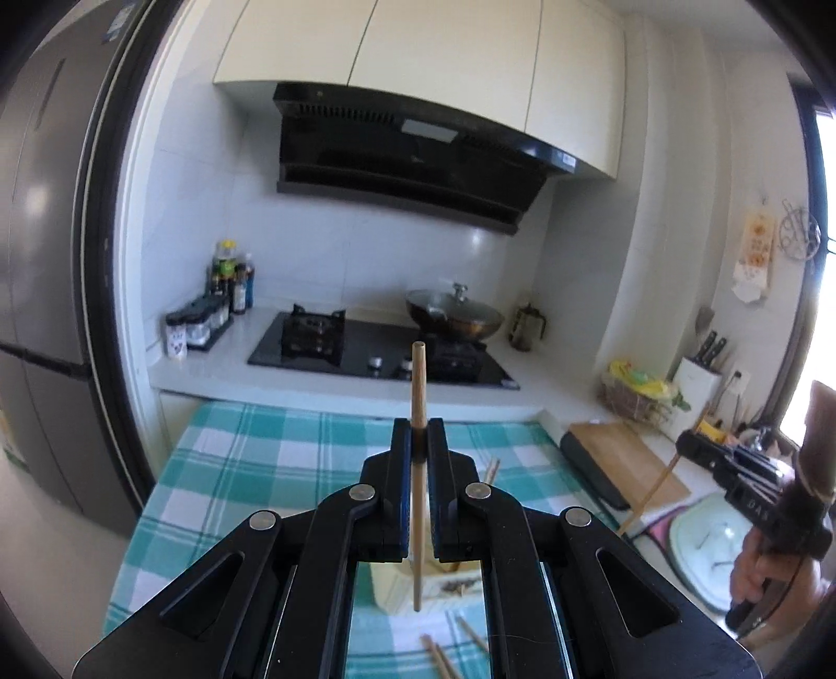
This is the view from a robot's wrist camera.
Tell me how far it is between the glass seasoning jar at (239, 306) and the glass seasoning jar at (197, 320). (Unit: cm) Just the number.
32
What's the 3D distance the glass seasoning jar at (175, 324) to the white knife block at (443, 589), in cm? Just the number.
75
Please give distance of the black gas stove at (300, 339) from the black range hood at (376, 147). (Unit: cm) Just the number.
62
